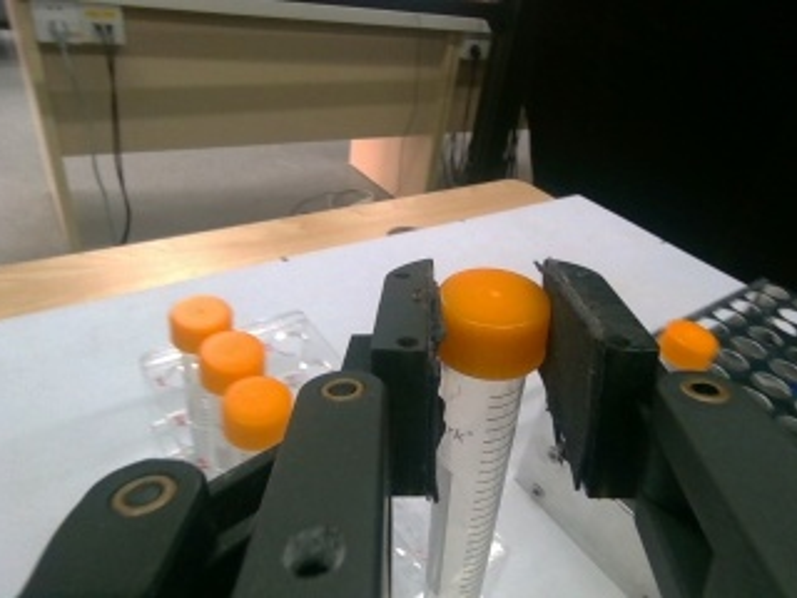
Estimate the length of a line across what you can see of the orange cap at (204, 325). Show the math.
Real span ≈ 1.9 cm
Edge pixels: (170, 325), (230, 325)
Span in the image = 230 - 170 = 60 px
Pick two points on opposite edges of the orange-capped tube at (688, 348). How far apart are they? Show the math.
Real span ≈ 2.3 cm
Edge pixels: (660, 334), (713, 360)
Span in the image = sqrt((713 - 660)^2 + (360 - 334)^2) = 59 px
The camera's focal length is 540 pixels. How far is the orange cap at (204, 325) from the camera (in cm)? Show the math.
Distance = focal length * real span / span in the image = 540 * 1.9 / 60 = 17.1 cm
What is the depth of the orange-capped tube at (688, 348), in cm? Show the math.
Distance = focal length * real span / span in the image = 540 * 2.3 / 59 = 21.1 cm
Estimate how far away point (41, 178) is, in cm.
193.1
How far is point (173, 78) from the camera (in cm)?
136.1
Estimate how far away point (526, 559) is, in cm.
26.3
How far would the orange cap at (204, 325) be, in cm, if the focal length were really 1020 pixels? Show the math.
Distance = focal length * real span / span in the image = 1020 * 1.9 / 60 = 32.3 cm
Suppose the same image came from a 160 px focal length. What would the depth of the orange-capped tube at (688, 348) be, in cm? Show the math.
Distance = focal length * real span / span in the image = 160 * 2.3 / 59 = 6.2 cm
